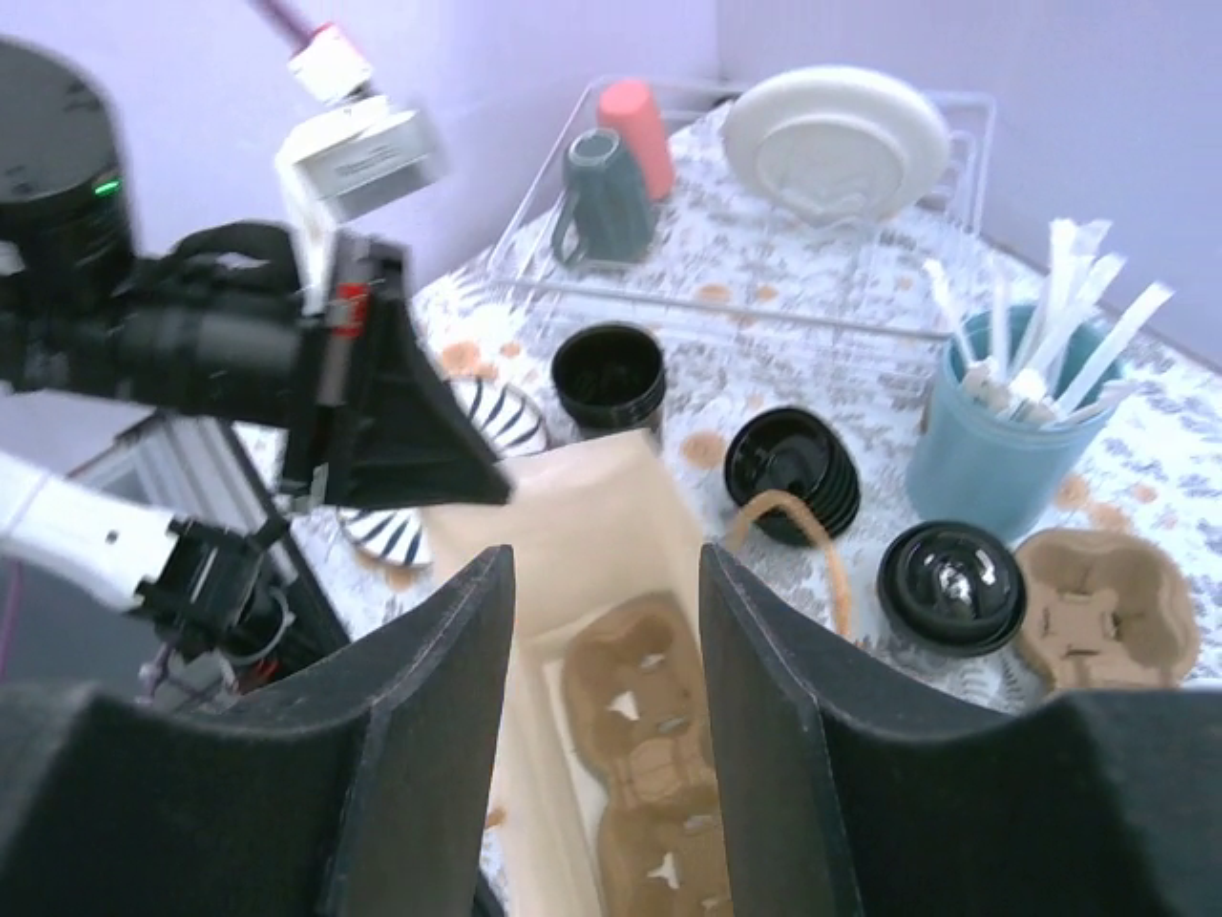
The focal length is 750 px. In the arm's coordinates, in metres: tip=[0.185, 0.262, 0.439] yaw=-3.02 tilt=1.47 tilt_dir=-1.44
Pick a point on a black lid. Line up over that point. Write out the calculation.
Black lid: at (951, 591)
Spot straight below the gripper: (717, 852)
Error right in the picture ≈ 0.158 m
Error up in the picture ≈ 0.128 m
Picture right, in the arm's axes = (cos(yaw), sin(yaw)) = (cos(-3.02), sin(-3.02)) = (-0.993, -0.121)
Picture up, in the arm's axes = (-sin(yaw), cos(yaw)) = (0.121, -0.993)
Move = error right × picture right + error up × picture up = 0.158 × (-0.993, -0.121) + 0.128 × (0.121, -0.993) = (-0.141, -0.146) m
Goal = tip + move = (0.185, 0.262) + (-0.141, -0.146) = (0.044, 0.116) m
Distance to move = √((-0.141)² + (-0.146)²) = 0.203 m
Lined up before the move (within 0.02 m)? 0.203 ≥ 0.02, so no
